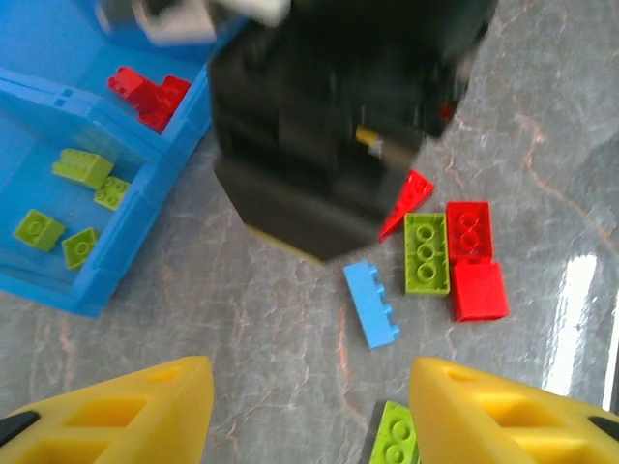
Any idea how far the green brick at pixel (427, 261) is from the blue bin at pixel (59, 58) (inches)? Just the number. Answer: 18.6
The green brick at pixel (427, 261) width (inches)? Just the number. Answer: 1.2
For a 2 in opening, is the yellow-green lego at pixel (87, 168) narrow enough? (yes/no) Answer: yes
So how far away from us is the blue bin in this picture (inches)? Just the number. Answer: 17.5
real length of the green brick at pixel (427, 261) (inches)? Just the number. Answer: 2.5
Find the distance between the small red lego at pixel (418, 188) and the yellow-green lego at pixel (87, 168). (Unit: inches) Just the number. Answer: 12.6
